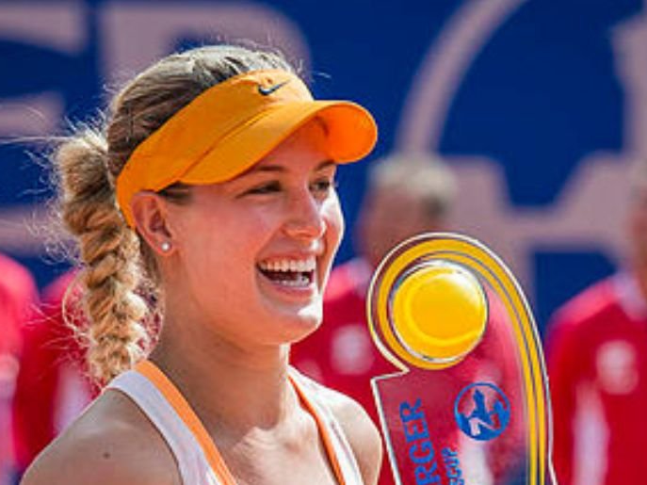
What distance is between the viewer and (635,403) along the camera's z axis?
419 inches

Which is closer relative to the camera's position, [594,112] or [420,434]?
[420,434]

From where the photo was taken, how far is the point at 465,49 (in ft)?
42.1

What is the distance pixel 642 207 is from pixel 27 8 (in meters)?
2.95

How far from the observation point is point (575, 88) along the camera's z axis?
514 inches

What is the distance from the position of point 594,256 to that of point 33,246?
7.46 ft

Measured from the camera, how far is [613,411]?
10739 mm

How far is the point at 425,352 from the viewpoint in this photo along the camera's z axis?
15.3 feet

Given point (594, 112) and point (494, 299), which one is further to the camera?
point (594, 112)

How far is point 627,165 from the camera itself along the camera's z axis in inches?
513

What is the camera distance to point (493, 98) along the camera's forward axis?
42.4 feet

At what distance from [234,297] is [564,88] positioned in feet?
28.2

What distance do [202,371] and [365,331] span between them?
616 centimetres

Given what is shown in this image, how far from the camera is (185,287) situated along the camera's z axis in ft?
15.5

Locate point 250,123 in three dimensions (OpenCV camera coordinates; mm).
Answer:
(-100, -164, 4507)

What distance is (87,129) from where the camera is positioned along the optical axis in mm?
5127

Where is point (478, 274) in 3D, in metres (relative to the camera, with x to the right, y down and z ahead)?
(0.22, 0.05, 4.70)

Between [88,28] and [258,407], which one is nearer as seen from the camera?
[258,407]

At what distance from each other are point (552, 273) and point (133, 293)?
7955 mm

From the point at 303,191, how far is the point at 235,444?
1.25 ft

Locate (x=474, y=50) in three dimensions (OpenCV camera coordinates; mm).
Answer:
(597, -762, 12901)
